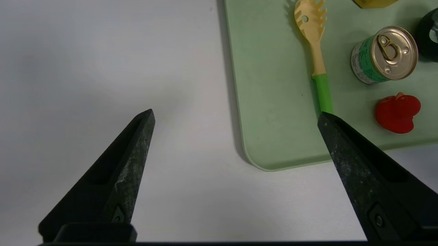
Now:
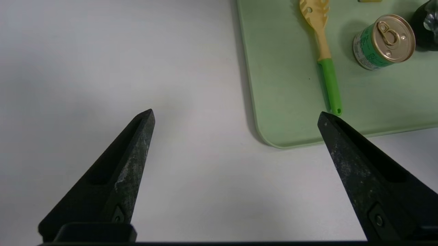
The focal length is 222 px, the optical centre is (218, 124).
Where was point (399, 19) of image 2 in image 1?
[402, 32]
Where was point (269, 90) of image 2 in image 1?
[257, 108]
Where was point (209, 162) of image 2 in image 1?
[192, 183]
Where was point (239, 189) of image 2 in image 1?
[222, 211]
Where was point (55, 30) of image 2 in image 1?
[30, 46]
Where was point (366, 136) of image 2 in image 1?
hidden
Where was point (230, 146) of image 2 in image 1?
[214, 167]
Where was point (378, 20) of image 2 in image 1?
[379, 33]
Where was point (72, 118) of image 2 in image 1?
[50, 140]
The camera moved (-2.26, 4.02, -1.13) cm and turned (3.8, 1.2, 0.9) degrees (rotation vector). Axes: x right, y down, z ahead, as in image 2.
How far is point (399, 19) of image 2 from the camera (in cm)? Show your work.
In image 1: (402, 32)
Lens distortion: small
Corrected for the turn = (402, 32) rotated by (-3.8, -1.2, -0.9) degrees = (389, 47)
Parallax in y = 47 − 19 = 28 px
Pixels from centre = 47 − 124 = -77 px
Depth = (focal length × move down − pixels from centre × move ahead) / parallax = (222 × 4.02 − (-77) × (-1.13)) / 28 = (892.44 − 87.01) / 28 = 805.43 / 28 = 28.8 cm
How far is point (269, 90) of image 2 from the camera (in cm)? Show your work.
In image 1: (257, 108)
Lens distortion: small
Corrected for the turn = (257, 108) rotated by (-3.8, -1.2, -0.9) degrees = (252, 122)
Parallax in y = 122 − 90 = 32 px
Pixels from centre = 122 − 124 = -2 px
Depth = (focal length × move down − pixels from centre × move ahead) / parallax = (222 × 4.02 − (-2) × (-1.13)) / 32 = (892.44 − 2.26) / 32 = 890.18 / 32 = 27.8 cm
